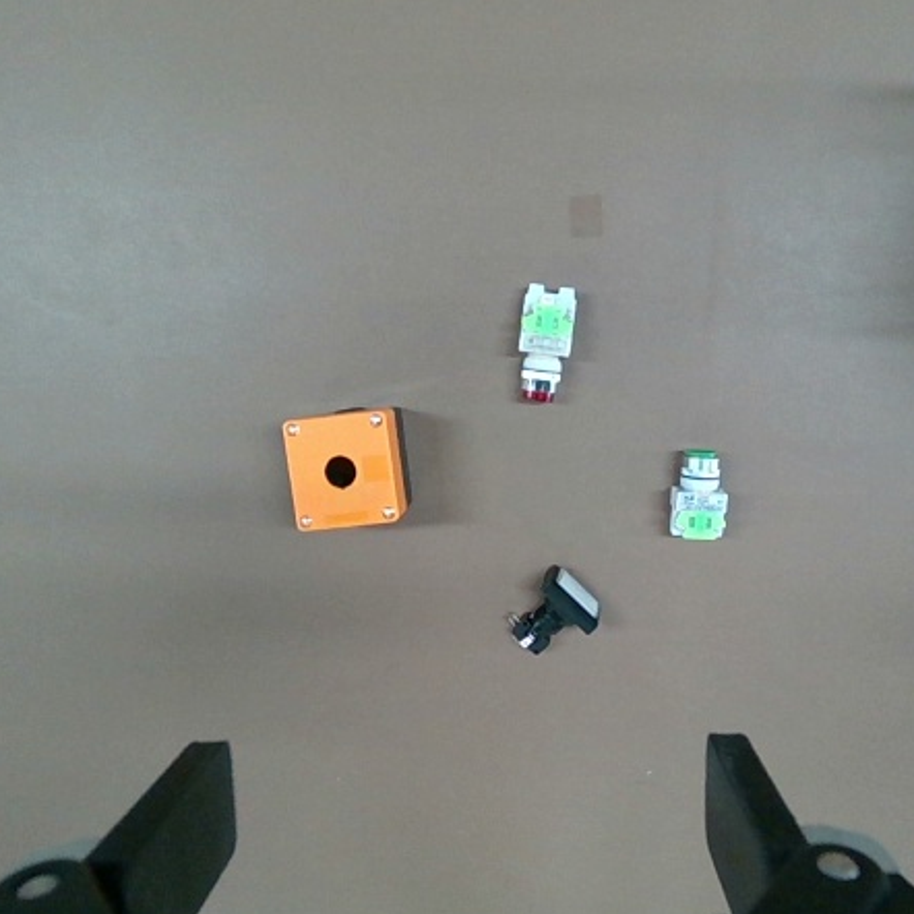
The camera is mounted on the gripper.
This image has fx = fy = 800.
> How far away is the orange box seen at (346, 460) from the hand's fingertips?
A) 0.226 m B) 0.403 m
B)
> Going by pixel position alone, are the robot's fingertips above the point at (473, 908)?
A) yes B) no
A)
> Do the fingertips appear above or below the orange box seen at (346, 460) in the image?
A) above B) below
B)
